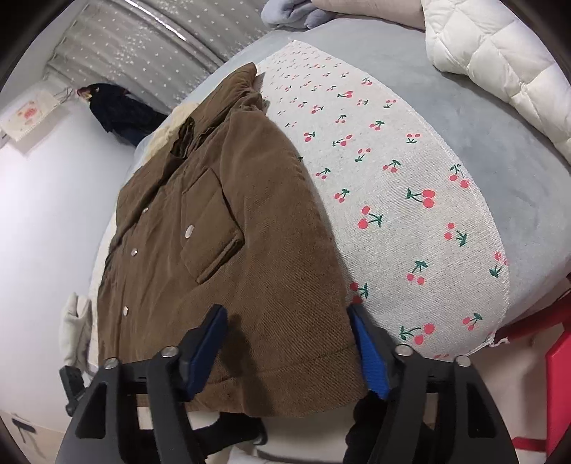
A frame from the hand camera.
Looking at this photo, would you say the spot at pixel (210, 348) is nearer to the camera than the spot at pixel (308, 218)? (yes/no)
Yes
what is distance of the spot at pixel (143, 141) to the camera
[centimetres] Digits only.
128.4
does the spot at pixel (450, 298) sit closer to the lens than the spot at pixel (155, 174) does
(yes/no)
Yes
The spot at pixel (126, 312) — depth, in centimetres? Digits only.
25.1
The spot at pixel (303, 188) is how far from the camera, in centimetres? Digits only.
13.8
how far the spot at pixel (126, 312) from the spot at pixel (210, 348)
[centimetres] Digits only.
27.0
